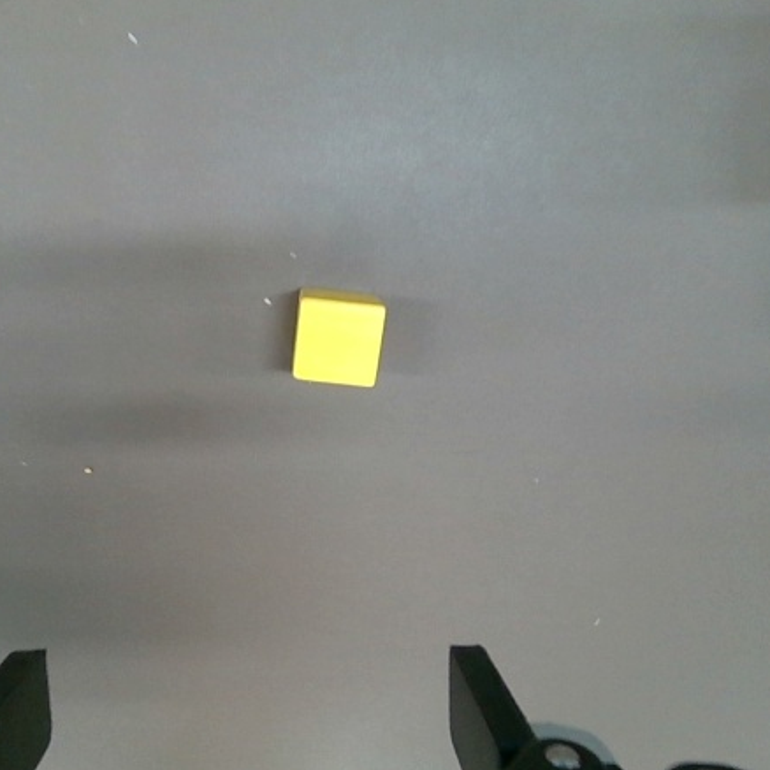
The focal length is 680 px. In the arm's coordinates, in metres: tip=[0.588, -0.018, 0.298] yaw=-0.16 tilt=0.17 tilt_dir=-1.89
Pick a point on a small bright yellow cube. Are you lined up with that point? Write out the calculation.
Small bright yellow cube: at (338, 340)
Where the gripper would land: (285, 374)
Offset right in the picture ≈ 0.033 m
Offset up in the picture ≈ 0.032 m
Picture right, in the arm's axes = (cos(yaw), sin(yaw)) = (cos(-0.16), sin(-0.16)) = (0.987, -0.159)
Picture up, in the arm's axes = (-sin(yaw), cos(yaw)) = (0.159, 0.987)
Move = offset right * picture right + offset up * picture up = 0.033 * (0.987, -0.159) + 0.032 * (0.159, 0.987) = (0.038, 0.026) m
Goal = tip + move = (0.588, -0.018) + (0.038, 0.026) = (0.626, 0.008) m
Distance to move = sqrt(0.038^2 + 0.026^2) = 0.046 m
Lined up (within 0.02 m)? 0.046 >= 0.02, so no
